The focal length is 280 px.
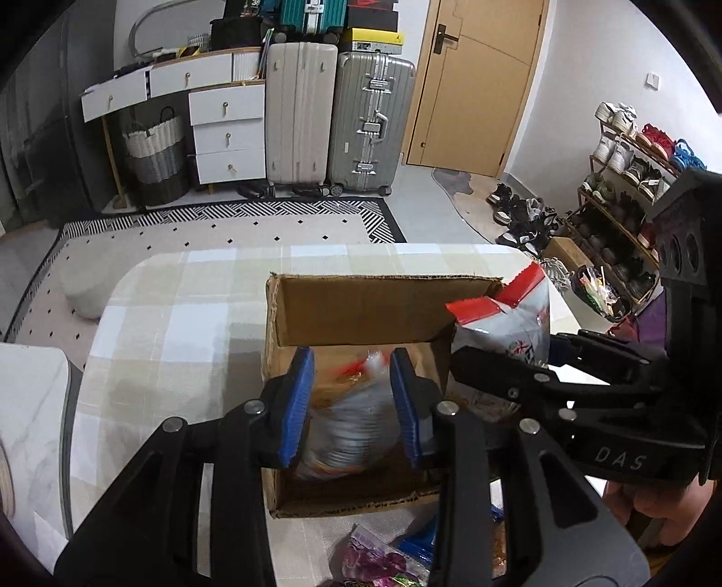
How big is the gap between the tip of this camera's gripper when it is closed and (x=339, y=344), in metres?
0.160

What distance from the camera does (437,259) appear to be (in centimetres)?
43.4

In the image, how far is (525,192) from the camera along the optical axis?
225.5cm

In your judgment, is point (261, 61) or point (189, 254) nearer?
point (189, 254)

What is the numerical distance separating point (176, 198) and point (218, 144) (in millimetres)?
489

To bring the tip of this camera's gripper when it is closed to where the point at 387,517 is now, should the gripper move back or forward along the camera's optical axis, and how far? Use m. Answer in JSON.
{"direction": "forward", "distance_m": 0.046}

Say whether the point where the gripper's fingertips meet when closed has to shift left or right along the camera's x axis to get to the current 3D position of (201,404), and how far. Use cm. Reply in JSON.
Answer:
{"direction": "left", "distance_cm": 15.2}

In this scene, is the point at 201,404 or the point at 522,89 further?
the point at 522,89

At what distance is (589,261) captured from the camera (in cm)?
125.4

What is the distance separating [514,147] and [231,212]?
8.994 ft

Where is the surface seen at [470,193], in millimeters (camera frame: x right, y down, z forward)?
(944, -732, 2073)

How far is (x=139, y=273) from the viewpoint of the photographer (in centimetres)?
32.1

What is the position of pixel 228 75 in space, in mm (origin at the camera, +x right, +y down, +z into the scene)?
(-642, -1040, 986)

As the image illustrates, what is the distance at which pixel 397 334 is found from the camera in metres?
0.280

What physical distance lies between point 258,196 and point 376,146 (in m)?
0.751

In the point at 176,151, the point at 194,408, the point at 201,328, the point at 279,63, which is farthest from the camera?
the point at 176,151

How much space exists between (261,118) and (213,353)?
4.521 ft

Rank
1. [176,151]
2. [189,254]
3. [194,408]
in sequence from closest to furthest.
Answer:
[194,408] < [189,254] < [176,151]

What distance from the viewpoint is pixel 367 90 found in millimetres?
1190

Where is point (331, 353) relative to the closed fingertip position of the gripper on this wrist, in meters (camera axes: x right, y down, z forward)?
(-0.025, 0.039, 0.150)

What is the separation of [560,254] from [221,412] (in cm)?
180.1

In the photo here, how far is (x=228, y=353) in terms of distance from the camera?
269mm

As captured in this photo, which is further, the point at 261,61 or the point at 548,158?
the point at 548,158

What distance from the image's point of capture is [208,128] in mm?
1161

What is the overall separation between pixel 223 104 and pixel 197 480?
1.551 meters

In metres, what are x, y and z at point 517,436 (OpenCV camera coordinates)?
(0.046, 0.044, 0.060)

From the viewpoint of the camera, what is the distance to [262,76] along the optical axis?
1.069 meters
